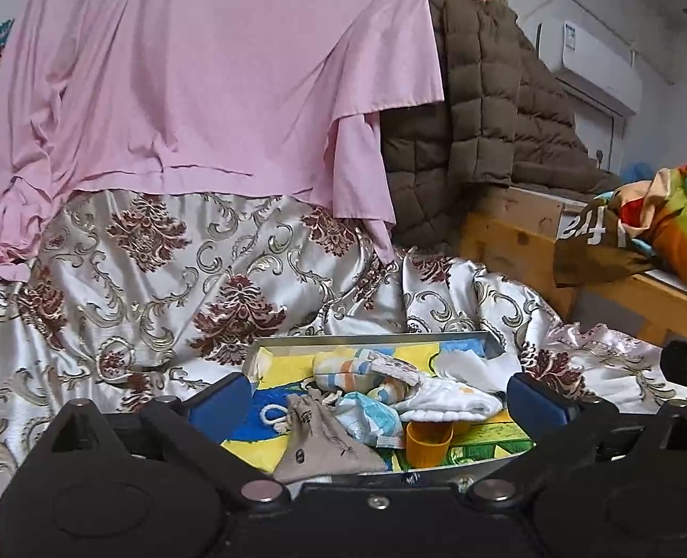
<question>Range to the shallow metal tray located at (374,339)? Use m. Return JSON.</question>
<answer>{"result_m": 0.576}</answer>
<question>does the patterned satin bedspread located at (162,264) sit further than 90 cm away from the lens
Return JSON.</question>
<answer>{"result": false}</answer>
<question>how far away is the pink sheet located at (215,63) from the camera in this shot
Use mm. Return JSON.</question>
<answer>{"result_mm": 899}</answer>
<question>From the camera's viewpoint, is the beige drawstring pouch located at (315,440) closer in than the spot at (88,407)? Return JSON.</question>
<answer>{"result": false}</answer>
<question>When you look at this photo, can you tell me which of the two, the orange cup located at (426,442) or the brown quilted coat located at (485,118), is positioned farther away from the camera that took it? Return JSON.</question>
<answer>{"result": "brown quilted coat"}</answer>
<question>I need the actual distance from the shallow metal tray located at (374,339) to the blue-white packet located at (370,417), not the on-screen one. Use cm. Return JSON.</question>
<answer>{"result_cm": 19.9}</answer>
